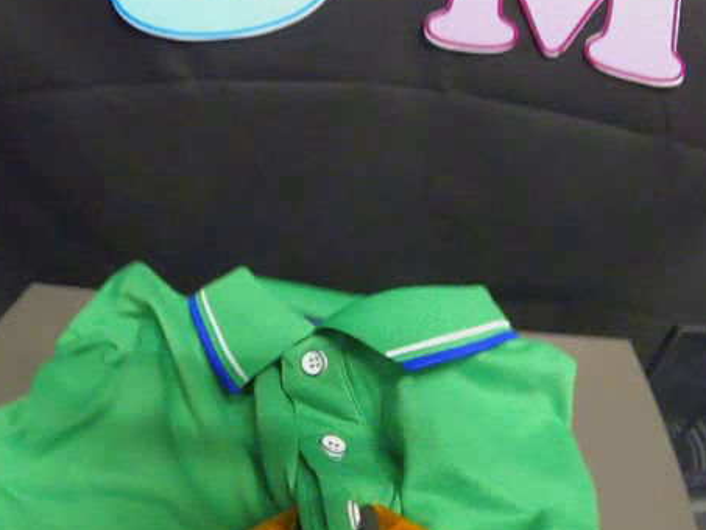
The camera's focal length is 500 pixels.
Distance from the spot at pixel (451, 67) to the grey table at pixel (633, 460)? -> ~56 cm.
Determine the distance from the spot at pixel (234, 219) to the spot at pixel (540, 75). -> ~49 cm.
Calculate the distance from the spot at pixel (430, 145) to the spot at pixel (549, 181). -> ~19 cm.
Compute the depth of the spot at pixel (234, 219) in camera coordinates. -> ~72 cm.
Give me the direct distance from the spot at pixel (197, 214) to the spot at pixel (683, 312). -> ~92 cm.
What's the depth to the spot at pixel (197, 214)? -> ~71 cm.
